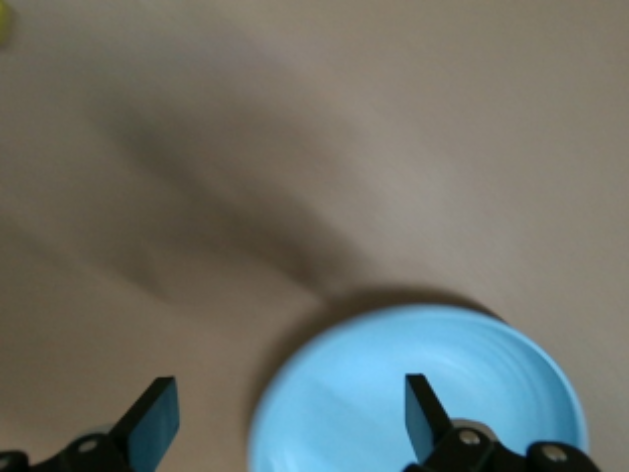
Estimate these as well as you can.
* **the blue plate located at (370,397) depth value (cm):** 23.8
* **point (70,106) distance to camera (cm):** 20.9
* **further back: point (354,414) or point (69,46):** point (354,414)
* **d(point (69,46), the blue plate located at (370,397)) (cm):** 26.1
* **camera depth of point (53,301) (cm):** 23.0
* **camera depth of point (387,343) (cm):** 22.9
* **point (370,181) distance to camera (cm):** 21.7
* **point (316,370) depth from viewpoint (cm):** 22.7
